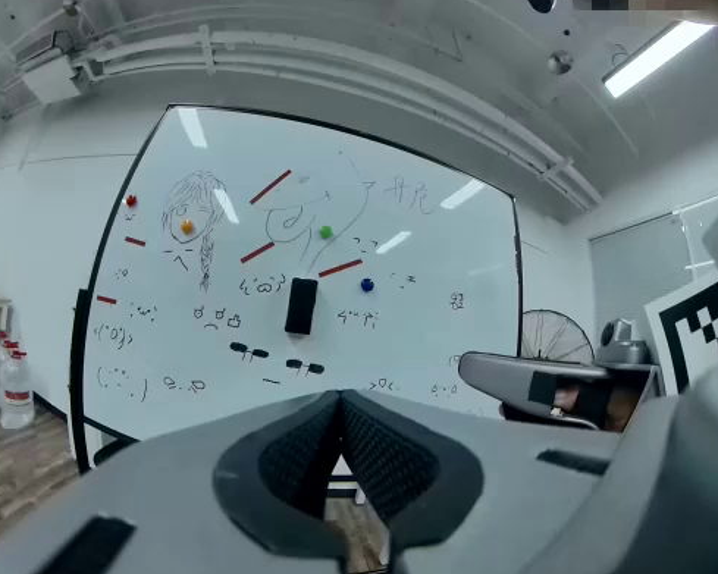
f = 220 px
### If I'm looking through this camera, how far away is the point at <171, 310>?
It's 36.6 centimeters away.

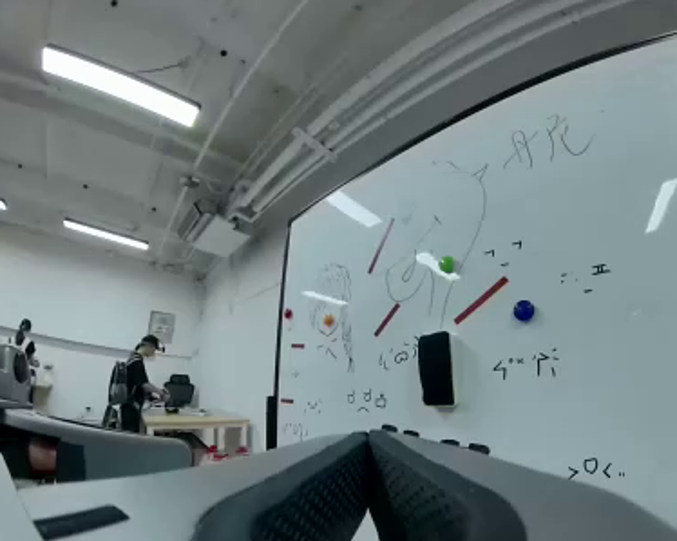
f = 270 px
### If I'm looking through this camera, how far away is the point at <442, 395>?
It's 36.7 centimeters away.

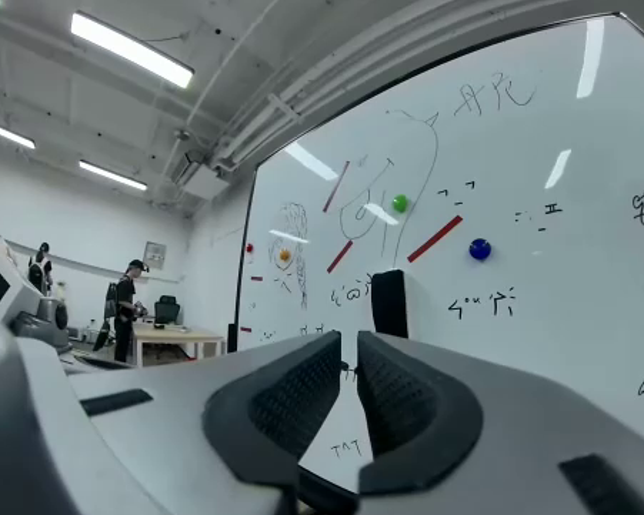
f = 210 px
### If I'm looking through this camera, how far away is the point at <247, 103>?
It's 203.5 centimeters away.

